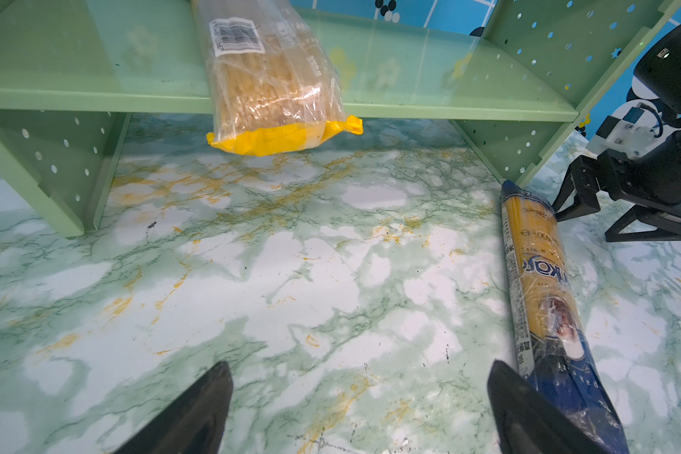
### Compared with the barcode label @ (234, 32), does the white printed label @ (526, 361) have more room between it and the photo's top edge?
Yes.

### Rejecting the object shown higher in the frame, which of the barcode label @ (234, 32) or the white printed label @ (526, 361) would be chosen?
The white printed label.

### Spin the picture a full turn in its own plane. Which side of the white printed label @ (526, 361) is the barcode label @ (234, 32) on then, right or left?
Left.

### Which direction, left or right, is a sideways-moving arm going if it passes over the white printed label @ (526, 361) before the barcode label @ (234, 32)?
Left.

